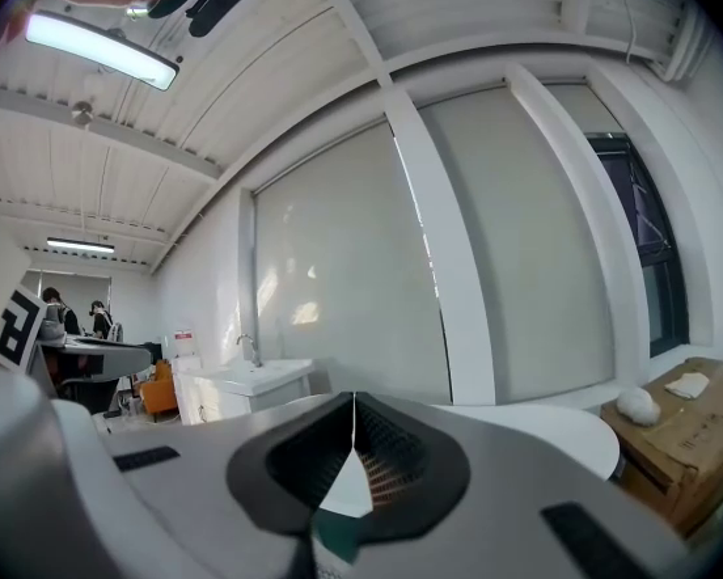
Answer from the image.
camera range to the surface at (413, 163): 109 centimeters
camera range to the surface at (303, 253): 154 centimeters
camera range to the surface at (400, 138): 115 centimeters
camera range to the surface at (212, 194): 189 centimeters
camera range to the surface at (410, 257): 119 centimeters
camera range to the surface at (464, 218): 107 centimeters
